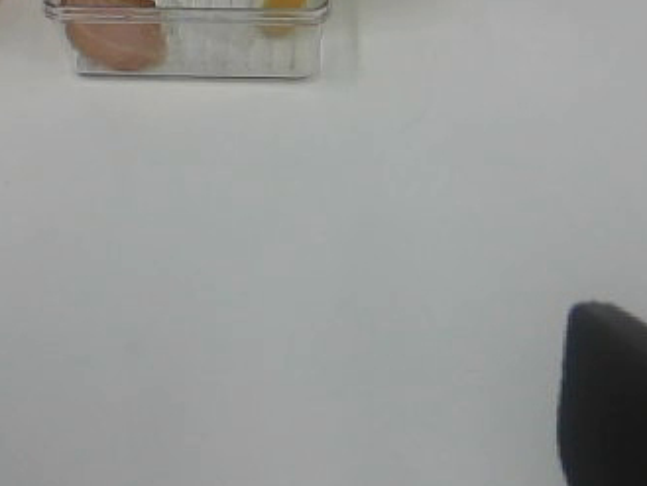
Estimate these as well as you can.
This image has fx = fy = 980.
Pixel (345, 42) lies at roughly 49cm from the camera.
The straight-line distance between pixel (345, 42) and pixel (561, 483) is 23cm.
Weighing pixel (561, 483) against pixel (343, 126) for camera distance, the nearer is pixel (561, 483).
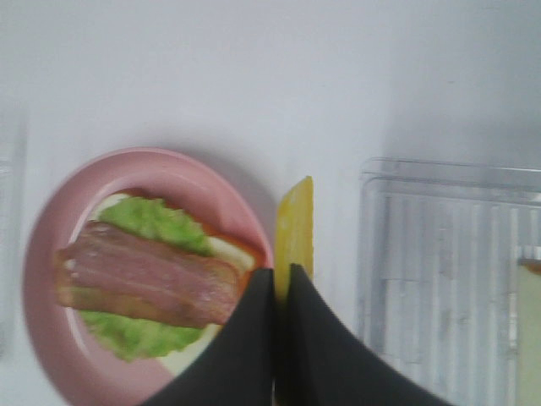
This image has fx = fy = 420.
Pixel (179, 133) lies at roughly 33cm from the camera.
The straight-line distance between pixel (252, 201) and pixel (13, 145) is 22cm.
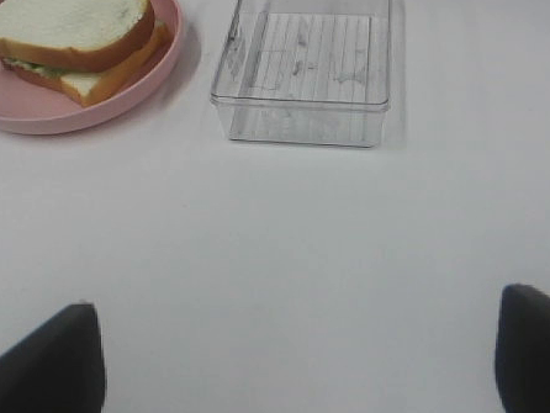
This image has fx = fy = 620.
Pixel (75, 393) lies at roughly 11cm from the camera.
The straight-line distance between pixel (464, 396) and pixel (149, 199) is 25cm.
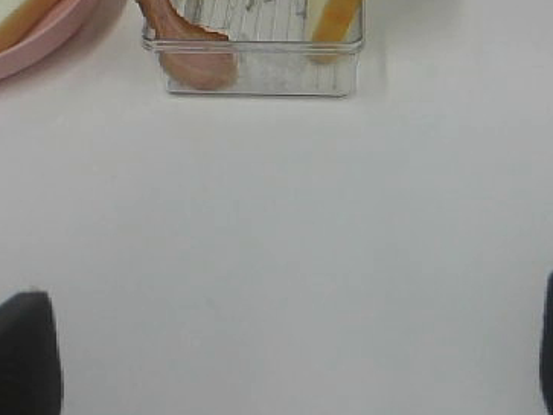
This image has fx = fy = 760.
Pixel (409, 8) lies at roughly 52cm from the camera.
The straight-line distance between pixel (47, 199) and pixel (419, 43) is 25cm.
